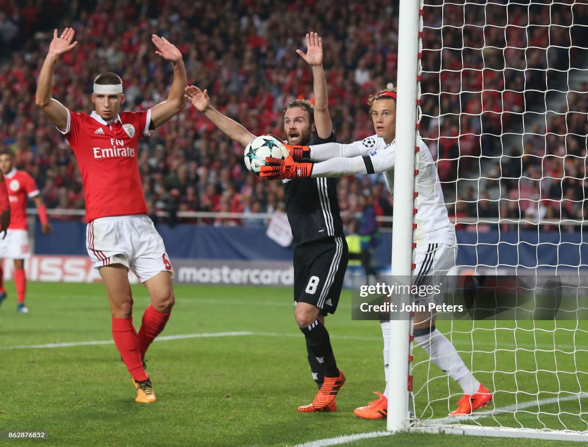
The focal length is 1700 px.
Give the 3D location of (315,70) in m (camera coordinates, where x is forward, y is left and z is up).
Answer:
(11.15, -0.14, 1.00)

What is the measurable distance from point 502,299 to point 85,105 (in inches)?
964

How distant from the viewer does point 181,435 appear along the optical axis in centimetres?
980

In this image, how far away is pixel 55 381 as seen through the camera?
44.4ft

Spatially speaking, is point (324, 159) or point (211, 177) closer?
point (324, 159)

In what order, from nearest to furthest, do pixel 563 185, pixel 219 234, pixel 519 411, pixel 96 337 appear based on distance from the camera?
pixel 519 411 < pixel 96 337 < pixel 563 185 < pixel 219 234

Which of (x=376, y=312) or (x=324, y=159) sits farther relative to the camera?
(x=376, y=312)

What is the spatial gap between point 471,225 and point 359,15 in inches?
619

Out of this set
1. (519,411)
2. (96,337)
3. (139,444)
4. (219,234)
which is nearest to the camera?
(139,444)

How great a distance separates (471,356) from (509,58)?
22.5m

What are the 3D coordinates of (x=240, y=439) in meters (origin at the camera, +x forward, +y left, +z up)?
(9.61, 0.30, -1.22)

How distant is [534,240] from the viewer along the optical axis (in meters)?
31.4

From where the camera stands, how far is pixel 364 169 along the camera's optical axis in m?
10.2

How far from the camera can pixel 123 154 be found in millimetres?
12578

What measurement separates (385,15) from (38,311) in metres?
23.2

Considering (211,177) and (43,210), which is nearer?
(43,210)

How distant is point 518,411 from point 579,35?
2818 cm

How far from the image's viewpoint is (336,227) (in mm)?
11836

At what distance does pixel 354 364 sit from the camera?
16297 mm

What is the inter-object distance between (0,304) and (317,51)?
15990 millimetres

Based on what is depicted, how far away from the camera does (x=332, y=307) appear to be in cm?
1177

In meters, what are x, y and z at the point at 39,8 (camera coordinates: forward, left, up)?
(56.75, 8.51, 7.19)

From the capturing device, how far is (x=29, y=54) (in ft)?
174
